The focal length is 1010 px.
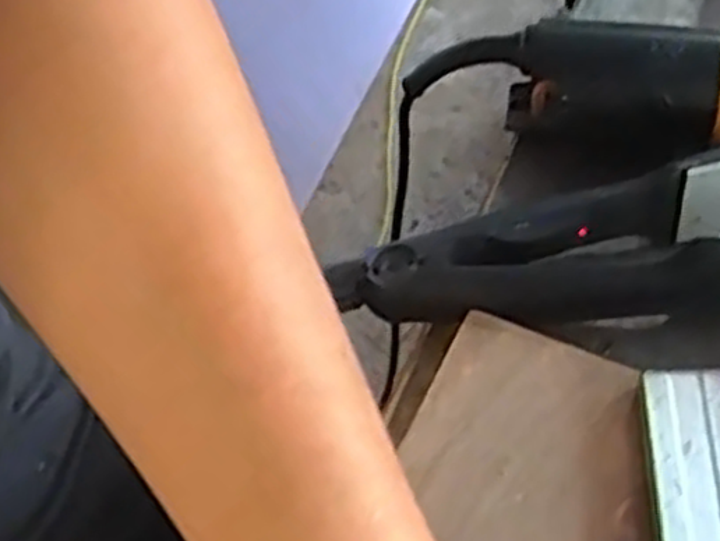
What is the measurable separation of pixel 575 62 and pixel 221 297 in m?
0.290

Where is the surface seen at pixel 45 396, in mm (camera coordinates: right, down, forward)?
(-136, 56, 450)

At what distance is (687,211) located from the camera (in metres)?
0.456

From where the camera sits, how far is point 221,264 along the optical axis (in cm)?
24.0

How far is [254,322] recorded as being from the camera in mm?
236

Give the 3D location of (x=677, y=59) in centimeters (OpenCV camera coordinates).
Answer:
(14.8, -9.8, 46.7)

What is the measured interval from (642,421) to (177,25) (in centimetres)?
23.2

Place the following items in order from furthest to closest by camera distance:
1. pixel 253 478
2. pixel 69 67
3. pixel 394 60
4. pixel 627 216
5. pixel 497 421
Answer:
pixel 394 60 > pixel 627 216 > pixel 497 421 > pixel 69 67 > pixel 253 478

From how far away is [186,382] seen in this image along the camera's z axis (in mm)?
237

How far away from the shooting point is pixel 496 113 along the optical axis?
1.529 m

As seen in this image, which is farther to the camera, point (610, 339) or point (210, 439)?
point (610, 339)

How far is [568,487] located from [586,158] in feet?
0.652

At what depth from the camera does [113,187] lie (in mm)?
246

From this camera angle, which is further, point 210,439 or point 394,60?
point 394,60

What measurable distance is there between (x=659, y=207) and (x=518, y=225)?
68mm

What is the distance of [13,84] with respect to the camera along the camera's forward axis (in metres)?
0.252

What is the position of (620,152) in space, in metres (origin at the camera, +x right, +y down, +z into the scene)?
(0.132, -0.059, 0.507)

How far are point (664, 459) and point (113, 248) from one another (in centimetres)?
22.5

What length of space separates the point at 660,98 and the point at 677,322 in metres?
0.108

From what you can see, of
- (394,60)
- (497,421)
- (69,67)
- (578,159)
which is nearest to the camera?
(69,67)

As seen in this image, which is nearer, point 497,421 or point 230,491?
point 230,491

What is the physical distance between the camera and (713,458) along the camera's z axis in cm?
37.1

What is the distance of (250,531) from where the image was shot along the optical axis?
0.226 m
